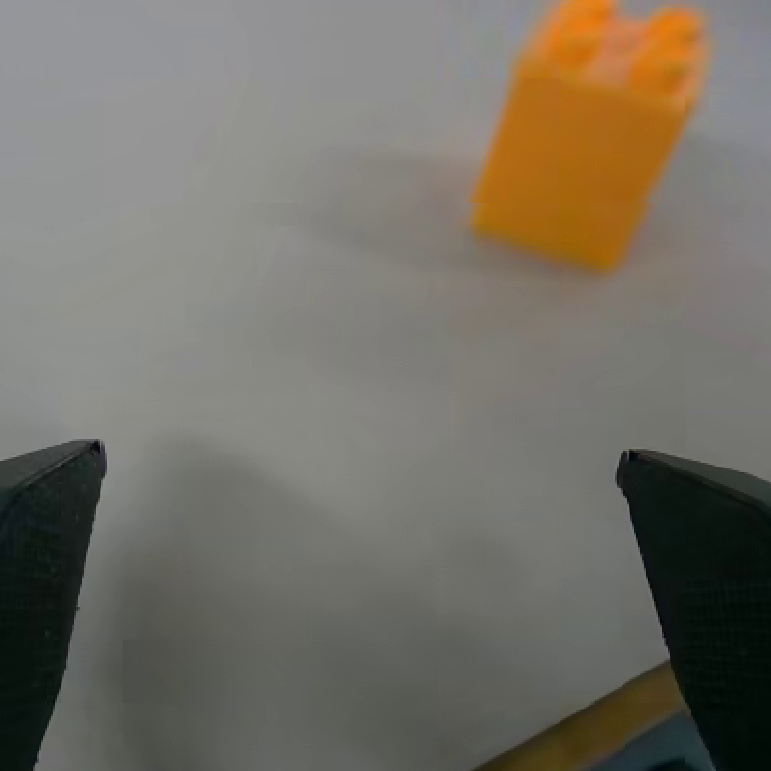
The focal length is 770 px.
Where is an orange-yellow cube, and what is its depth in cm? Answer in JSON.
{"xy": [588, 127], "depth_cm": 14.2}
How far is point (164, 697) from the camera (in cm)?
9.7
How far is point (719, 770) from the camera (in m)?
0.074
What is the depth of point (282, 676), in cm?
10.0
